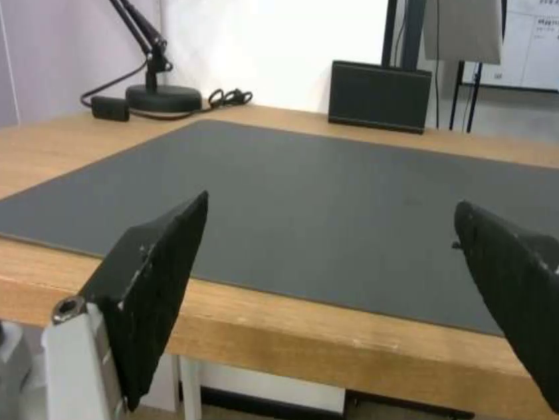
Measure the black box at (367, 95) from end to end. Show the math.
True size ~ 19.9 cm
Opposite edges: (330, 90), (427, 103)
Apparent size = sqrt((427 - 330)**2 + (103 - 90)**2) = 98 px
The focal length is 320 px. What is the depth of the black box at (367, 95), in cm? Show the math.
Distance = focal length * true size / apparent size = 320 * 19.9 / 98 = 65.0 cm
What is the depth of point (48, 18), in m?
0.784
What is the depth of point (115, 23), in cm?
77.4
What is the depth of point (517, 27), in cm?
254.8
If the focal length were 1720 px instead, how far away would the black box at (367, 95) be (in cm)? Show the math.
Distance = focal length * true size / apparent size = 1720 * 19.9 / 98 = 349.3 cm
